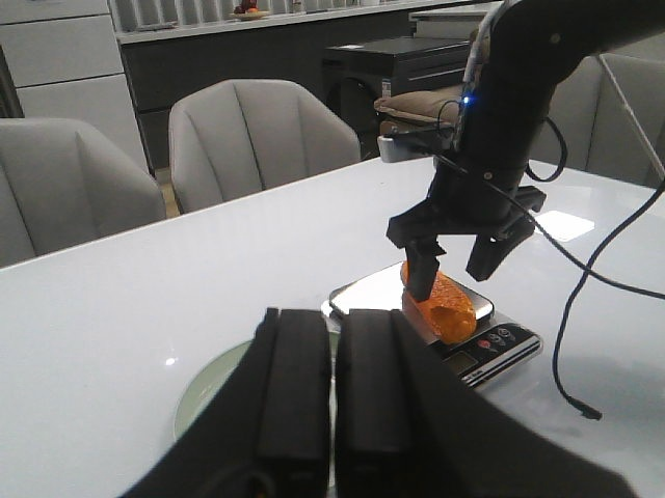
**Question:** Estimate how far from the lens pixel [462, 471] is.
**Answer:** 6.3 centimeters

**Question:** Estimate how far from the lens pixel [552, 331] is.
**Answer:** 54.7 centimeters

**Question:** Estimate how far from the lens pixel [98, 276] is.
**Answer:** 74.6 centimeters

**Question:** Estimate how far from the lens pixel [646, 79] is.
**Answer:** 108.1 centimeters

